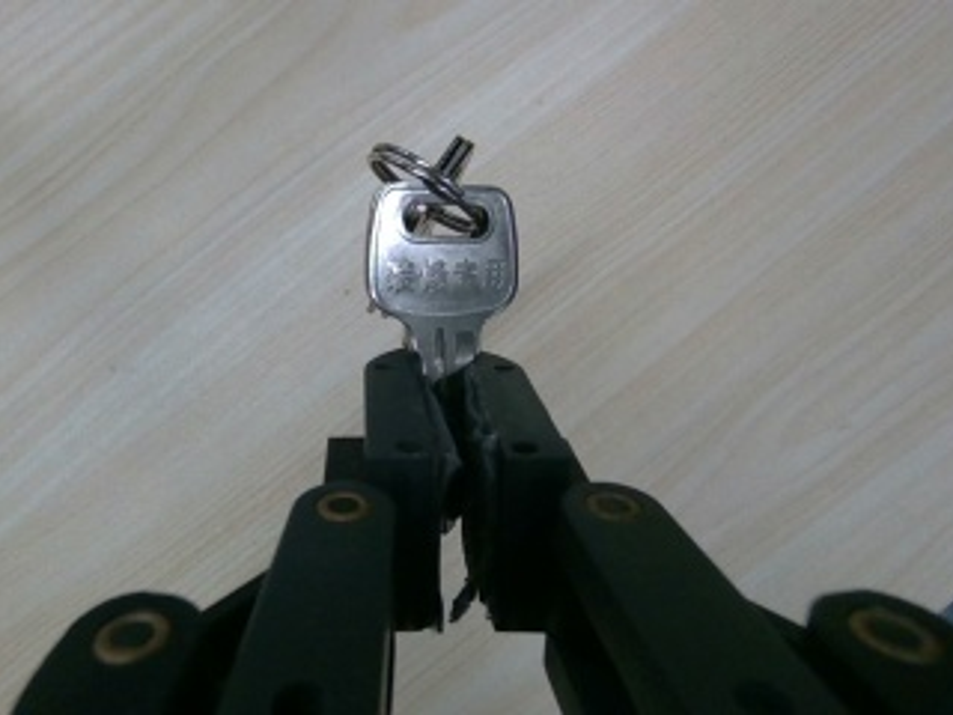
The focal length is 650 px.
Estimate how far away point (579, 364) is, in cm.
19.9
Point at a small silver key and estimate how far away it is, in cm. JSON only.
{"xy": [442, 278], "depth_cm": 11.6}
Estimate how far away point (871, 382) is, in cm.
19.8
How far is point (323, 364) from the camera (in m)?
0.200
